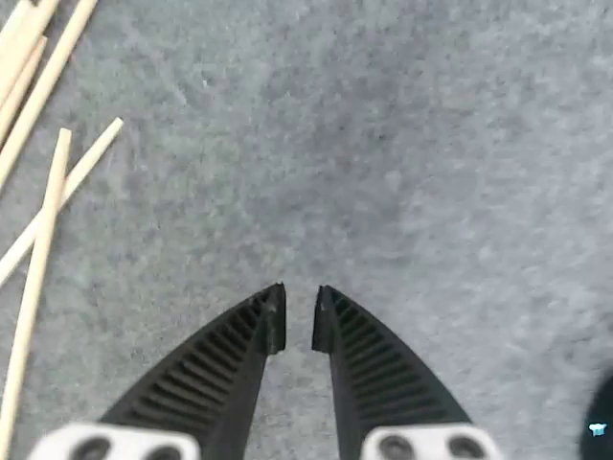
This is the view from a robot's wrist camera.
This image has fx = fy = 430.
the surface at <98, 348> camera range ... 20.3 cm
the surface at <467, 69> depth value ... 21.5 cm
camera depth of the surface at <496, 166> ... 22.2 cm
